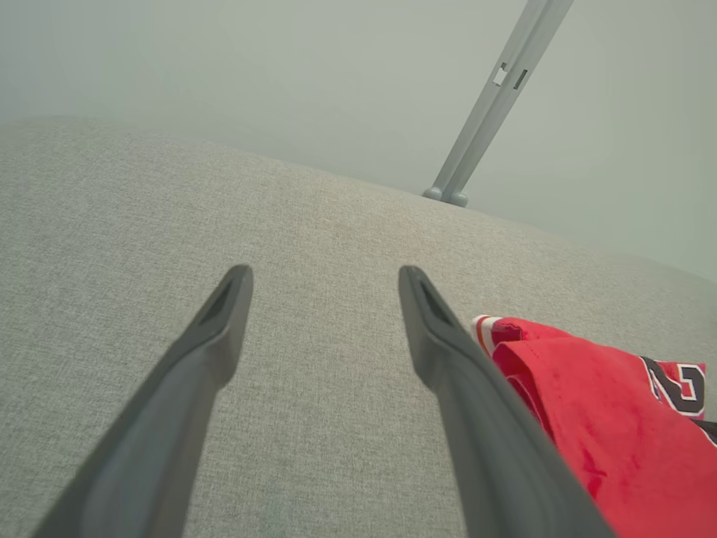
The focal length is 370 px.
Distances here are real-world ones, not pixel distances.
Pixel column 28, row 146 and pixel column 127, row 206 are 5.2 inches apart.
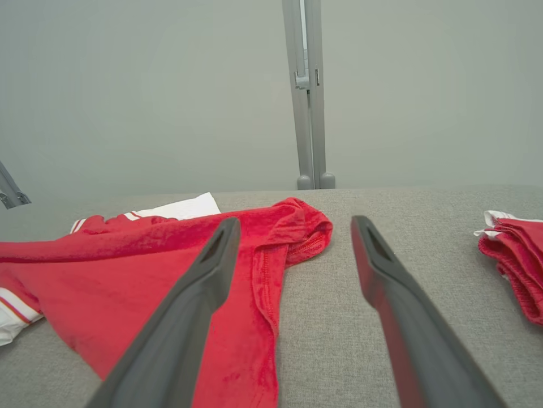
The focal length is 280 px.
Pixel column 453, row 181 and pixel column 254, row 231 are 19.8 inches apart.
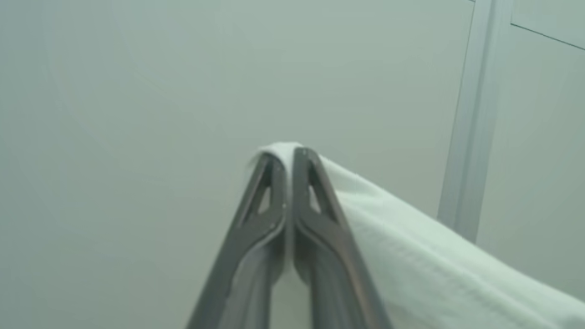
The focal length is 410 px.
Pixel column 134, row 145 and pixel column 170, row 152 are 1.4 inches apart.
